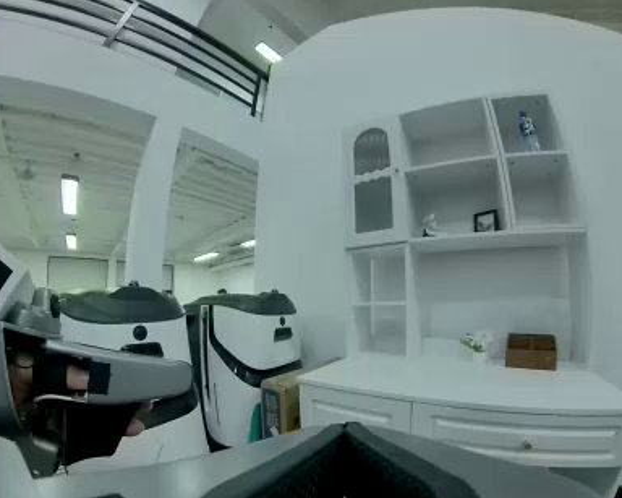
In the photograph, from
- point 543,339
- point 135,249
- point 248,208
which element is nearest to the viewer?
point 543,339

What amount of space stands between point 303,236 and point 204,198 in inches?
82.80

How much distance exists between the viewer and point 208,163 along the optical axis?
8.284ft

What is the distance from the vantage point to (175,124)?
173.1 centimetres

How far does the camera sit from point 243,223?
13.253 feet

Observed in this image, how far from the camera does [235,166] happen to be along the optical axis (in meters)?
2.366

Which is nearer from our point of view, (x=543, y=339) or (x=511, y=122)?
(x=543, y=339)

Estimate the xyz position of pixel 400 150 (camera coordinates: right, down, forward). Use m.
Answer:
(0.385, -0.454, 1.046)

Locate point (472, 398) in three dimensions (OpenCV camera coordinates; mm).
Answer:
(396, 356, 448)

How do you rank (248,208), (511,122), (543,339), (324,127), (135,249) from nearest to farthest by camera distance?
(543,339) < (511,122) < (135,249) < (324,127) < (248,208)

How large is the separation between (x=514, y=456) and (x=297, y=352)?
121.4 cm

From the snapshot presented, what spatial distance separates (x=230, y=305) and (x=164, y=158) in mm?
1213

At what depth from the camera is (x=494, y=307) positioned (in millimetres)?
911

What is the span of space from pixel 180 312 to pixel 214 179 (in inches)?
87.50

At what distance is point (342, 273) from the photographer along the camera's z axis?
4.830 feet

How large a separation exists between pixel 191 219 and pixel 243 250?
3.596ft

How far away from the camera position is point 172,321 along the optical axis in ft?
2.910

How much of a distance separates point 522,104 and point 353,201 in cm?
88.4

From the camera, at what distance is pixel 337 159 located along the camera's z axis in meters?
1.667

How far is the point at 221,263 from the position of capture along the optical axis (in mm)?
5126

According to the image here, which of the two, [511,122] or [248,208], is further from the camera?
[248,208]

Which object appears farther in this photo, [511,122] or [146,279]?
[146,279]

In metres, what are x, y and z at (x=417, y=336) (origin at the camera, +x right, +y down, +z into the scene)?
(0.467, 0.376, 0.963)
